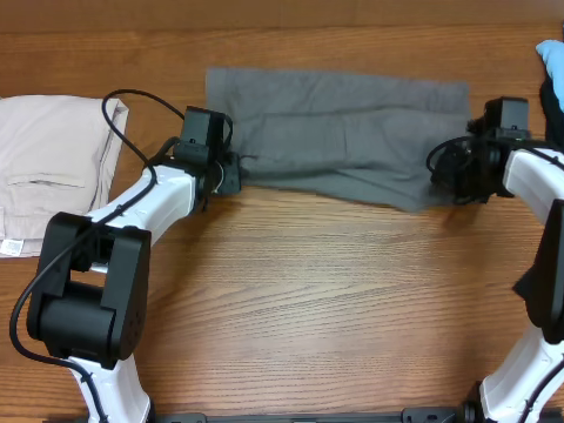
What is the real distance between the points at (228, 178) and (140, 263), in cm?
39.2
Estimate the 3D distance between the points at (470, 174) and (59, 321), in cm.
61.6
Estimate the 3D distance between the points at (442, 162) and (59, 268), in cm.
61.3
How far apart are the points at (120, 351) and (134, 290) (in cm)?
5.6
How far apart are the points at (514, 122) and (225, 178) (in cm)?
43.8
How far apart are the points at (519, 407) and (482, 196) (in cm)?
35.9
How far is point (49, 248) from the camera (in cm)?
48.8
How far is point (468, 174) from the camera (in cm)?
82.8
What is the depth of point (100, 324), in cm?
48.1
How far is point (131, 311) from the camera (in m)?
0.49
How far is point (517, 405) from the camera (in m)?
0.63
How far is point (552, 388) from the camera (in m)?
0.60
